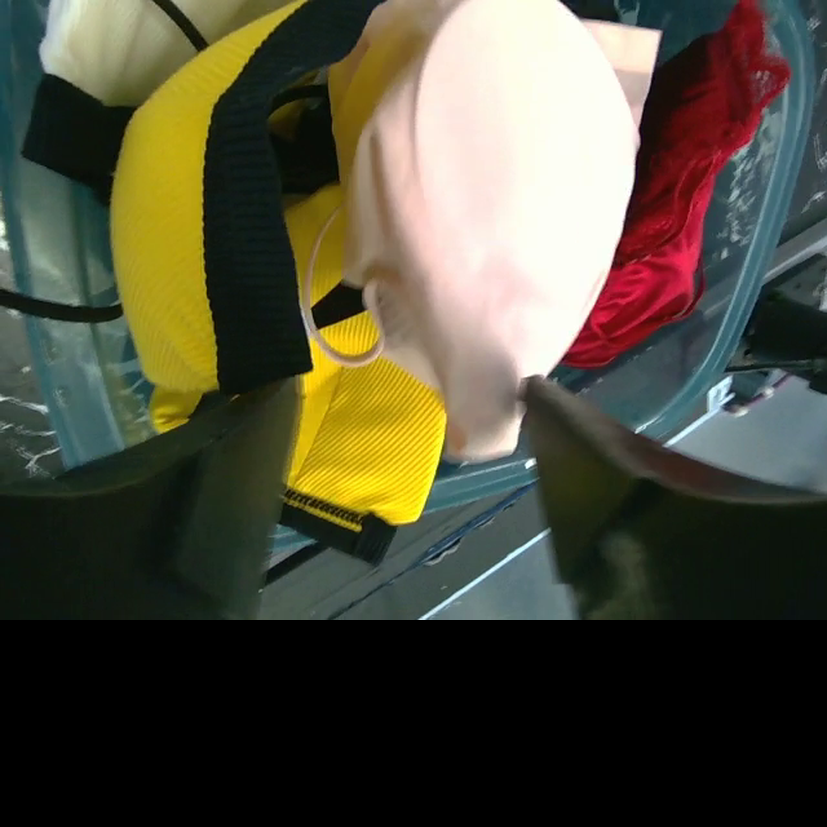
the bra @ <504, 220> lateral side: right
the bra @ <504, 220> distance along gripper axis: 2 centimeters
